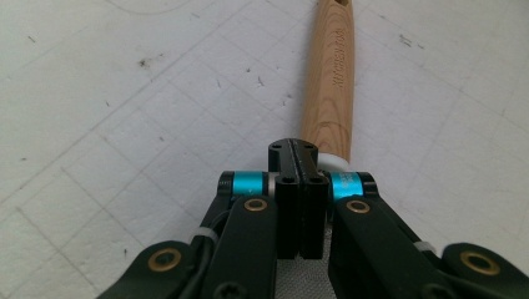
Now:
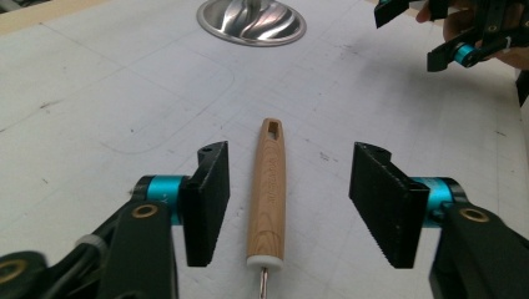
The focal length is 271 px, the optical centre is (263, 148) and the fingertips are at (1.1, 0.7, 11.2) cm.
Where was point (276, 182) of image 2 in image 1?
[344, 60]
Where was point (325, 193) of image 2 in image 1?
[403, 88]
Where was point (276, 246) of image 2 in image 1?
[343, 143]
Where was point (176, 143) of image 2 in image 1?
[202, 6]
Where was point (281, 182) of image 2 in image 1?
[350, 62]
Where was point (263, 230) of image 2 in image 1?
[325, 121]
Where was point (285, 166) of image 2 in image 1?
[353, 44]
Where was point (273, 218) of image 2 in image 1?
[341, 107]
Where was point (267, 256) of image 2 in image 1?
[330, 155]
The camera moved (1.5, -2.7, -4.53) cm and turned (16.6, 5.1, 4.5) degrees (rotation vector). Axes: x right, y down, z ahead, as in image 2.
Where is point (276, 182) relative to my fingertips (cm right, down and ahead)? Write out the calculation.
In image 1: (344, 60)
Lens distortion: small
With the camera's turn undone = (344, 60) rotated by (-16.6, -5.1, -4.5) degrees = (311, 138)
Parallax in y = 138 - 182 = -44 px
Pixels from centre = 138 - 148 = -10 px
Depth = (focal length * move down - pixels from centre * move ahead) / parallax = (271 * (-2.7) - (-10) * (-4.53)) / (-44) = (-731.7 - 45.3) / (-44) = -777 / (-44) = 17.7 cm
Right of the camera = (x - centre x) * depth / focal length = (276 - 263) * 17.7 / 271 = 0.8 cm
Down from the camera = (y - centre y) * depth / focal length = (182 - 148) * 17.7 / 271 = 2.2 cm
Offset = (right, down, depth) - fingertips = (0.8, 2.2, 17.7) - (1.1, 0.7, 11.2) = (-0.3, 1.5, 6.5) cm
Would the fingertips close on that exact spot? no
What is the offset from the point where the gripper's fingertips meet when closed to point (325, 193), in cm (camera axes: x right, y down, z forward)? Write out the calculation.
In image 1: (403, 88)
Lens distortion: small
With the camera's turn undone = (403, 88) rotated by (-16.6, -5.1, -4.5) degrees = (369, 159)
Parallax in x = 369 - 325 = 44 px
Pixels from centre = 369 - 263 = 106 px
Depth = (focal length * move right - pixels from centre * move ahead) / parallax = (271 * 1.5 - 106 * (-4.53)) / 44 = (406.5 - (-480.18)) / 44 = 886.68 / 44 = 20.2 cm
Right of the camera = (x - centre x) * depth / focal length = (325 - 263) * 20.2 / 271 = 4.6 cm
Down from the camera = (y - centre y) * depth / focal length = (193 - 148) * 20.2 / 271 = 3.4 cm
Offset = (right, down, depth) - fingertips = (4.6, 3.4, 20.2) - (1.1, 0.7, 11.2) = (3.5, 2.7, 9.0) cm
Would the fingertips close on that exact spot? no
